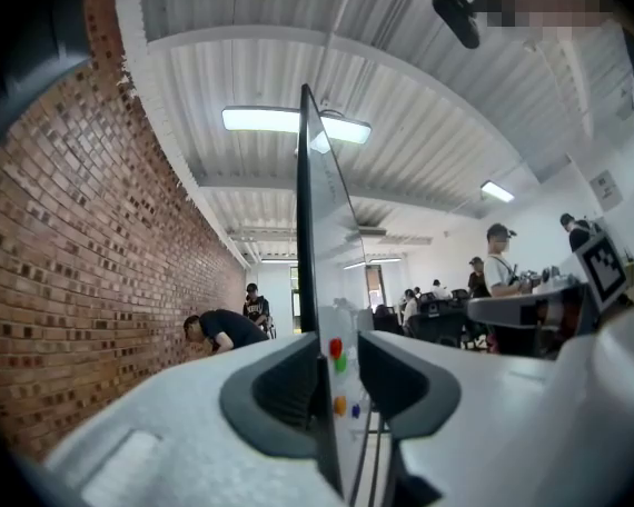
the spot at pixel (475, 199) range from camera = 2.23 m
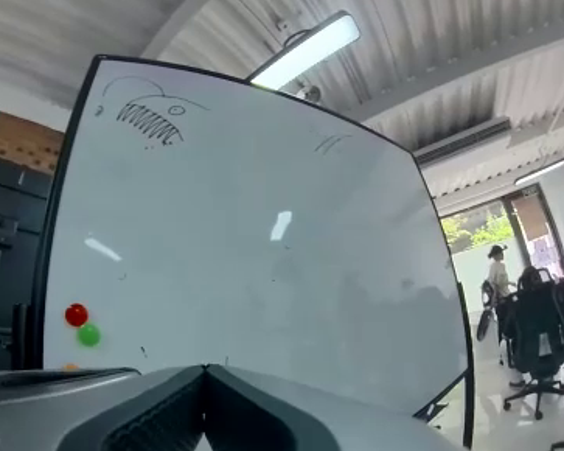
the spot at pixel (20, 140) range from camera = 0.79 m
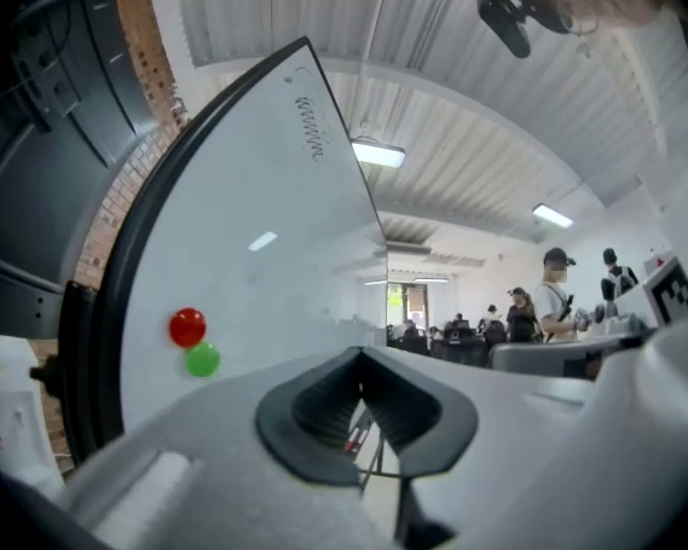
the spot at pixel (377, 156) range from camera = 1.18 m
